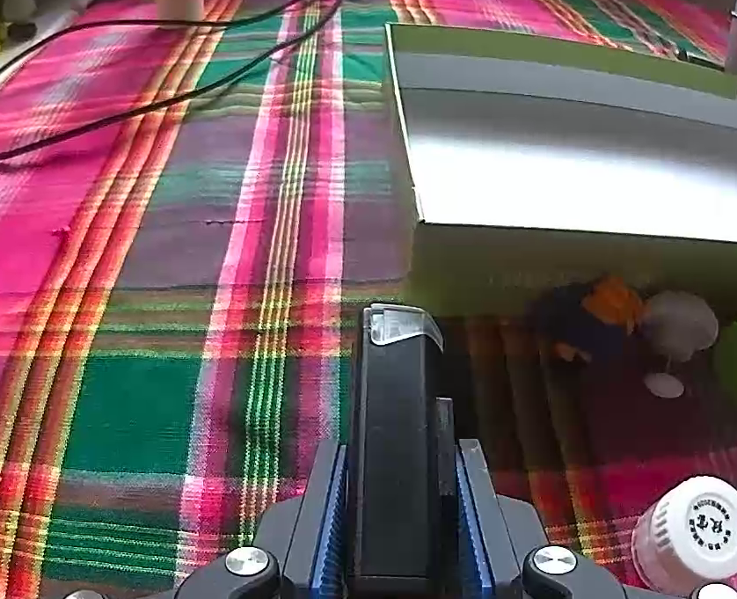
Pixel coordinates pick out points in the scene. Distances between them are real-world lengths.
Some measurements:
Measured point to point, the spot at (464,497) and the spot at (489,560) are 1.8 cm apart.
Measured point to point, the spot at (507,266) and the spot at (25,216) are 18.4 cm apart.
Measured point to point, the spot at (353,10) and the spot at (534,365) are 28.9 cm apart.
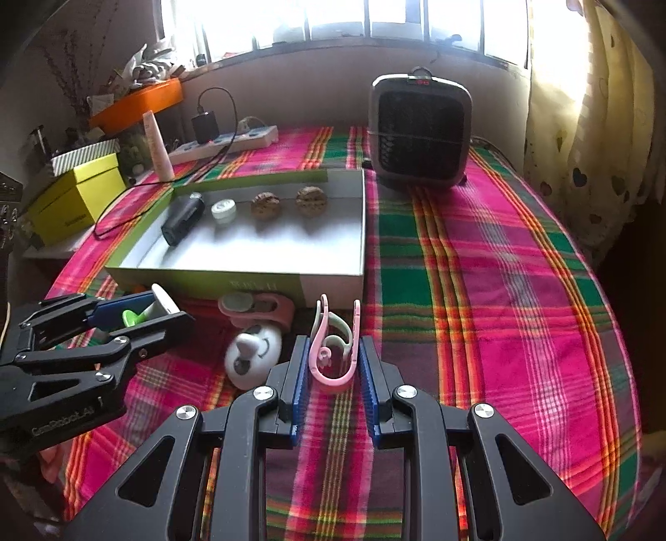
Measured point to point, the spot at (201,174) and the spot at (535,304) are 48.9 cm apart.
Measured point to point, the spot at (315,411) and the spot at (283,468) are 3.9 cm apart.
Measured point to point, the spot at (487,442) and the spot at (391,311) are 12.3 cm apart.
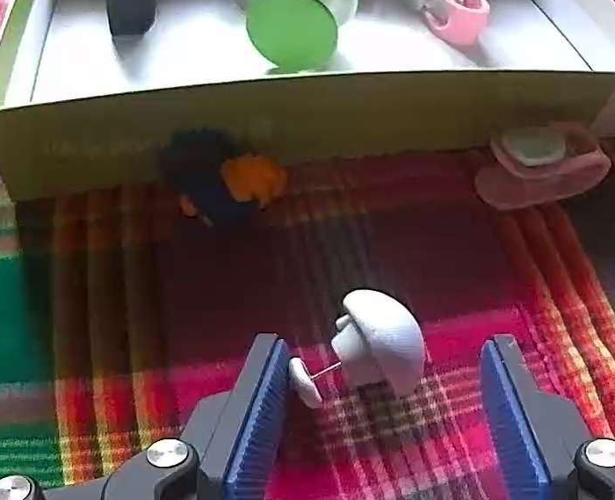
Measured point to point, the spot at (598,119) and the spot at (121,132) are 16.4 cm apart.
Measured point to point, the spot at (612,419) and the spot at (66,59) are 21.7 cm apart.
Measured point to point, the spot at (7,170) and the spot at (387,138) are 11.4 cm apart.
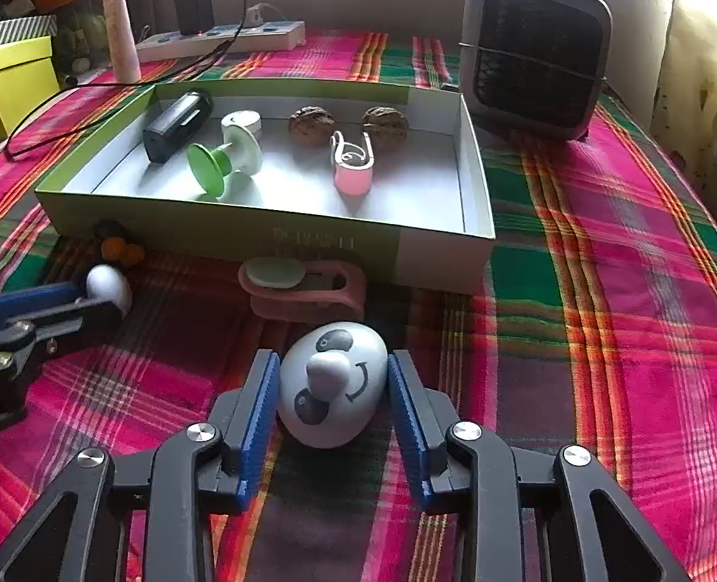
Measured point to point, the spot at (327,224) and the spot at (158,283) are 8.8 cm apart.
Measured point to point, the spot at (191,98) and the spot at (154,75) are 21.5 cm apart.
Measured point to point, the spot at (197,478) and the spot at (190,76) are 40.3 cm apart.
